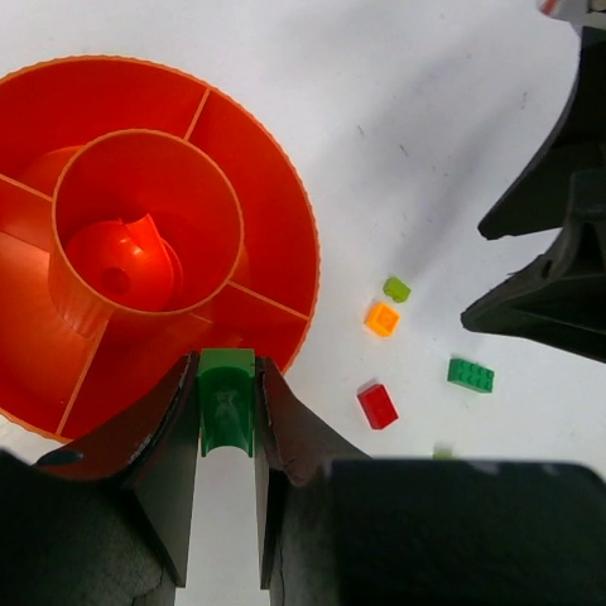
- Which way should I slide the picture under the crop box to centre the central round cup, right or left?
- Right.
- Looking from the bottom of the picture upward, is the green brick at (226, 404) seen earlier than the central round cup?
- Yes.
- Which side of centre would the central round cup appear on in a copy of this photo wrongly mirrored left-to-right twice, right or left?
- Left.
